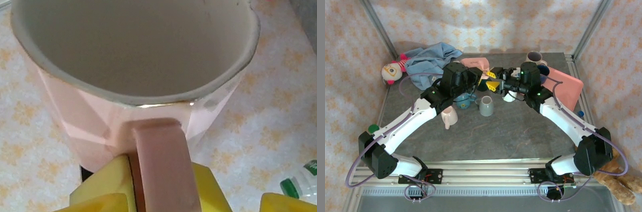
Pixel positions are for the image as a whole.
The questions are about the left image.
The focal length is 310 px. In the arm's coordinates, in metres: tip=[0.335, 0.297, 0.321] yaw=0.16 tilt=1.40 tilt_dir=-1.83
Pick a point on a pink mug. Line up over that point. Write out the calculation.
Pink mug: pixel (134, 29)
Where the gripper would land: (194, 207)
Offset right in the image: about -0.065 m
Offset up in the image: about -0.036 m, after correcting for the viewing angle (in raw pixels, the point is above the landing spot)
Image right, in the arm's axes = (cos(yaw), sin(yaw)) = (cos(0.16), sin(0.16)) = (0.987, 0.159)
Image up, in the arm's axes = (-sin(yaw), cos(yaw)) = (-0.159, 0.987)
Move = offset right * image right + offset up * image up = -0.065 * (0.987, 0.159) + (-0.036) * (-0.159, 0.987) = (-0.058, -0.046) m
New position = tip + move = (0.335, 0.297) + (-0.058, -0.046) = (0.277, 0.251) m
Length of the move = sqrt((-0.058)^2 + (-0.046)^2) = 0.074 m
Lined up to begin with (within 0.02 m)? 0.074 >= 0.02, so no
